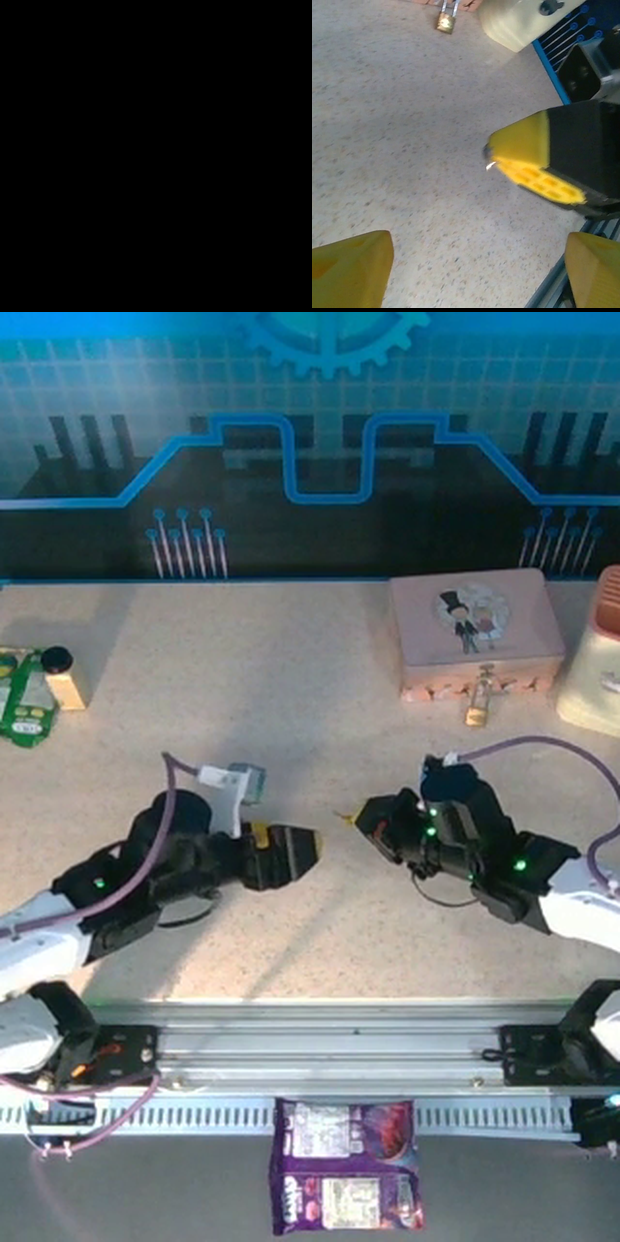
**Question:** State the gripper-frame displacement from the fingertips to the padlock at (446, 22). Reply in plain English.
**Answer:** Approximately 2.1 in to the left, 3.1 in up and 14.8 in forward.

